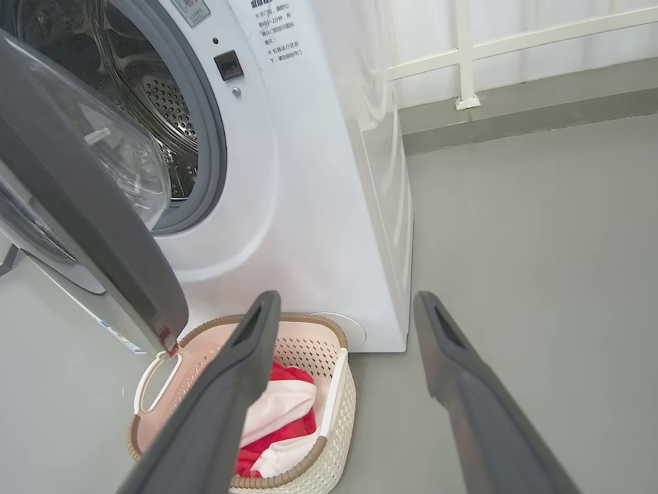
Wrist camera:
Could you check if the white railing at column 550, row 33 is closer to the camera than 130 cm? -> Yes
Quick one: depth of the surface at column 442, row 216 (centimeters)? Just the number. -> 79.1
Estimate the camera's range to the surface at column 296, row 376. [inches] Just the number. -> 19.5
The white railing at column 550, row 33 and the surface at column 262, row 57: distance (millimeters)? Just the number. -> 1056
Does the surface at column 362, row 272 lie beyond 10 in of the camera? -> Yes
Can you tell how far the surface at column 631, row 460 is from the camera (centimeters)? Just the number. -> 34.6
